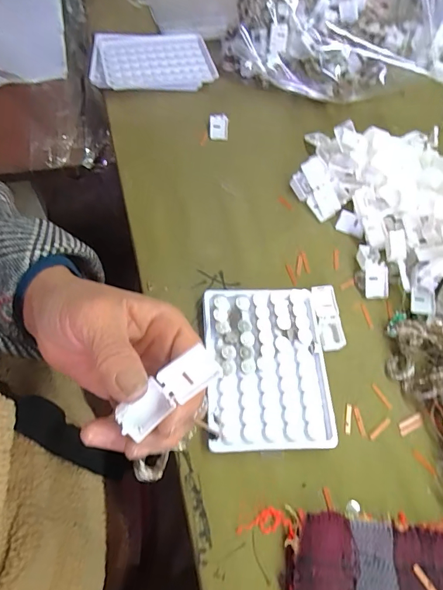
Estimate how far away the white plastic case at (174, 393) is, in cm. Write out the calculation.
Opposite edges: (121, 431), (214, 354)
True size ≈ 5.9 cm
Size in pixels = √((214 - 121)² + (431 - 354)²) = 121 px
Focal length ≈ 410 px
Depth = focal length × true size / size in pixels = 410 × 5.9 / 121 = 20.0 cm
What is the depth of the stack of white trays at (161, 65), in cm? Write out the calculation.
Opposite edges: (89, 65), (215, 66)
True size ≈ 15.4 cm
Size in pixels = √((215 - 89)² + (66 - 65)²) = 126 px
Depth = focal length × true size / size in pixels = 410 × 15.4 / 126 = 50.1 cm
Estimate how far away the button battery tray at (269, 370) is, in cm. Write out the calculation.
Opposite edges: (269, 289), (269, 451)
True size ≈ 12.9 cm
Size in pixels = 451 - 289 = 162 px
Depth = focal length × true size / size in pixels = 410 × 12.9 / 162 = 32.6 cm
